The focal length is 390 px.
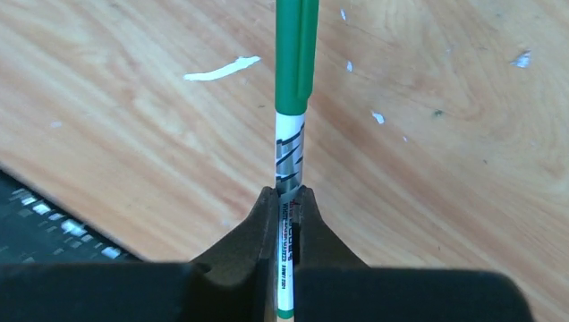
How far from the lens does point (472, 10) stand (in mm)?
146

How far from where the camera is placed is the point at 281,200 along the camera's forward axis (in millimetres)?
131

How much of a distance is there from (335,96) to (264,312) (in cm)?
11.8

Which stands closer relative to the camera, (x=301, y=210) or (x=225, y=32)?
(x=301, y=210)

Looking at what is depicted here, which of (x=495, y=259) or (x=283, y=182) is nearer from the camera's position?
(x=283, y=182)

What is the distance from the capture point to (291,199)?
132mm

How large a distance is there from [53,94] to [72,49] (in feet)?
0.080

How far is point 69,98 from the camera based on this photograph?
18.0 cm

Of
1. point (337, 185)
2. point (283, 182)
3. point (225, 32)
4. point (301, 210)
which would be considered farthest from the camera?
point (337, 185)

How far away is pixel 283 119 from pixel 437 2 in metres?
0.082

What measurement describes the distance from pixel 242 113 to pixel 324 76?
0.131 ft

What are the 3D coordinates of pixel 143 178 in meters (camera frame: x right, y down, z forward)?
(-0.069, 0.008, 0.192)

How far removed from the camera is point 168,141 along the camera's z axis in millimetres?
183

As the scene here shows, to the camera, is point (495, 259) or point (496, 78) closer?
point (496, 78)

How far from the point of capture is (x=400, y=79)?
0.525ft

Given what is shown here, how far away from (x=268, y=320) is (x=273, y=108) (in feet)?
0.369

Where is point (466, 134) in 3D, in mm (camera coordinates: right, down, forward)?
(81, -12, 166)

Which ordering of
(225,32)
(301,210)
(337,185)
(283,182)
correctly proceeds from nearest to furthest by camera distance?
1. (301,210)
2. (283,182)
3. (225,32)
4. (337,185)

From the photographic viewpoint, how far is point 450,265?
7.61 inches

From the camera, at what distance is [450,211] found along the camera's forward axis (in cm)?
18.2

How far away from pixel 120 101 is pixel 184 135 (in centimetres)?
3.2

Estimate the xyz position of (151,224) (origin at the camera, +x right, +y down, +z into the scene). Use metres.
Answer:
(-0.068, 0.033, 0.202)

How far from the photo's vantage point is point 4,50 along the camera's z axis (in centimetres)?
17.4
